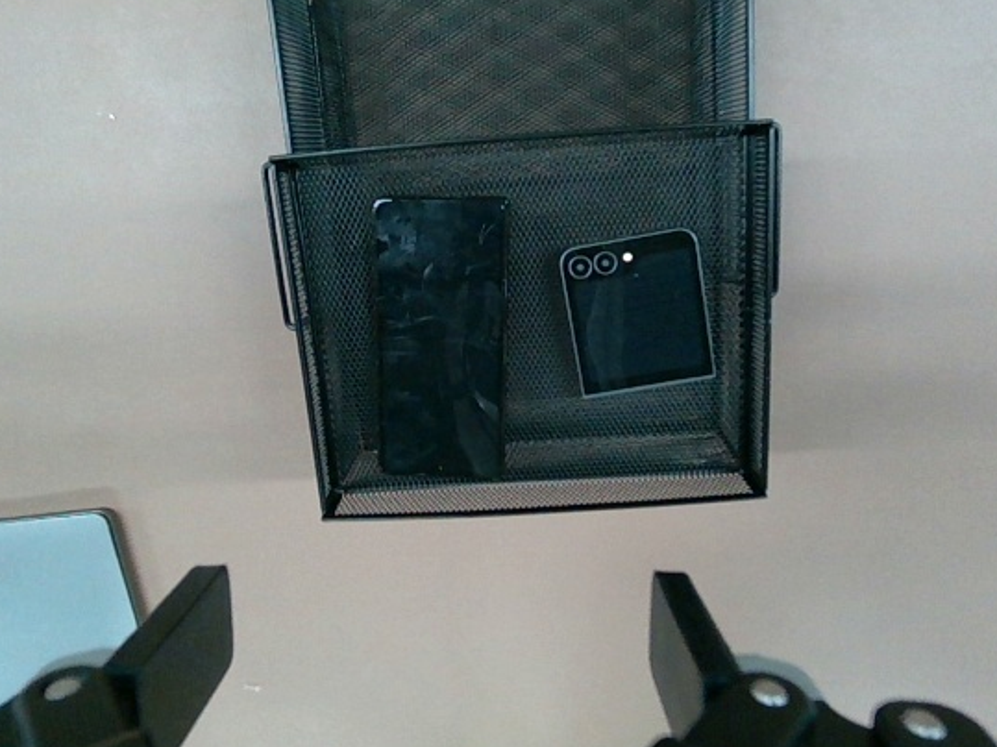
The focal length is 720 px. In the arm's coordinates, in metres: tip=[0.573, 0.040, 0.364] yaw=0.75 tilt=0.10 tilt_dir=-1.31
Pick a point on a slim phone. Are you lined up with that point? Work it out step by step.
Slim phone: pixel (441, 335)
Where the gripper would land: (489, 355)
Error right in the picture ~ -0.025 m
Error up in the picture ~ 0.011 m
Picture right, in the arm's axes = (cos(yaw), sin(yaw)) = (cos(0.75), sin(0.75)) = (0.732, 0.682)
Picture up, in the arm's axes = (-sin(yaw), cos(yaw)) = (-0.682, 0.732)
Move = error right * picture right + error up * picture up = -0.025 * (0.732, 0.682) + 0.011 * (-0.682, 0.732) = (-0.026, -0.009) m
New position = tip + move = (0.573, 0.040) + (-0.026, -0.009) = (0.547, 0.031) m
Distance to move = sqrt((-0.026)**2 + (-0.009)**2) = 0.028 m
Lined up (within 0.02 m)? 0.028 >= 0.02, so no
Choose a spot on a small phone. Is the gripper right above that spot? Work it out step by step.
Small phone: pixel (639, 313)
Where the gripper would land: (489, 355)
Error right in the picture ~ 0.080 m
Error up in the picture ~ 0.023 m
Picture right, in the arm's axes = (cos(yaw), sin(yaw)) = (cos(0.75), sin(0.75)) = (0.732, 0.682)
Picture up, in the arm's axes = (-sin(yaw), cos(yaw)) = (-0.682, 0.732)
Move = error right * picture right + error up * picture up = 0.080 * (0.732, 0.682) + 0.023 * (-0.682, 0.732) = (0.043, 0.071) m
New position = tip + move = (0.573, 0.040) + (0.043, 0.071) = (0.616, 0.111) m
Distance to move = sqrt(0.043**2 + 0.071**2) = 0.083 m
Lined up (within 0.02 m)? 0.083 >= 0.02, so no
